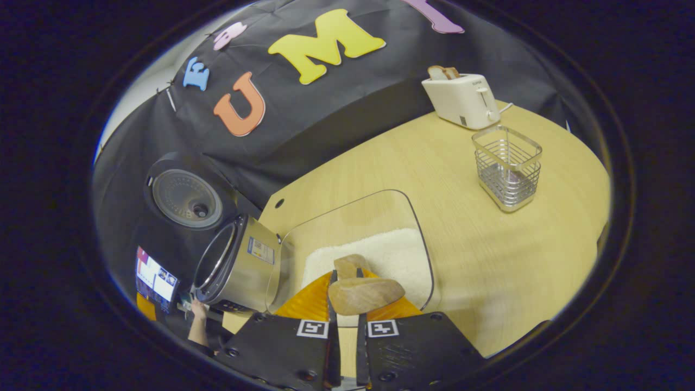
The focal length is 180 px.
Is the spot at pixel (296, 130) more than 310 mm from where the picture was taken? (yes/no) Yes.
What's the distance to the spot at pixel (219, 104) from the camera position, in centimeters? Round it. 51 cm.
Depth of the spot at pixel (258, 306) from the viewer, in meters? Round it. 0.26 m.
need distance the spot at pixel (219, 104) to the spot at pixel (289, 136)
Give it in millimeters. 428 mm.
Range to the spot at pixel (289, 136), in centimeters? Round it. 65 cm.
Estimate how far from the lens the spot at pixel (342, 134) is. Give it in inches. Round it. 25 in.
